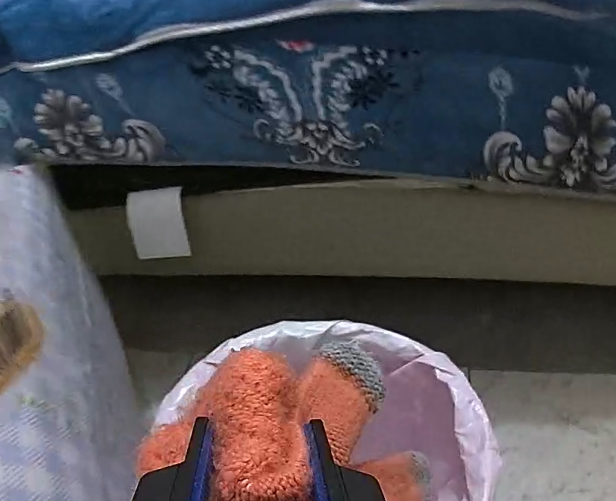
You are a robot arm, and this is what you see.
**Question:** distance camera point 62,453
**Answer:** 236 mm.

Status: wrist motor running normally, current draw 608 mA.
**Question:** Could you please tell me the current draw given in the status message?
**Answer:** The current draw given is 608 mA.

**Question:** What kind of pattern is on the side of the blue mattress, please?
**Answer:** Grey floral and scroll designs

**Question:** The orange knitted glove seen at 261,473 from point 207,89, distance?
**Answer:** 451 mm.

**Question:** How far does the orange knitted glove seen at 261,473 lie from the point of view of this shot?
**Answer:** 92 mm.

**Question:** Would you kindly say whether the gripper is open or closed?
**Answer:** The gripper's jaws are partly open, with orange knitted material between them.

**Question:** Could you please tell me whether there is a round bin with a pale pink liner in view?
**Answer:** Yes, there is a round bin with a pale pink liner at the bottom of the photo.

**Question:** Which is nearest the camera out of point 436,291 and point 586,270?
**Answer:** Point 586,270.

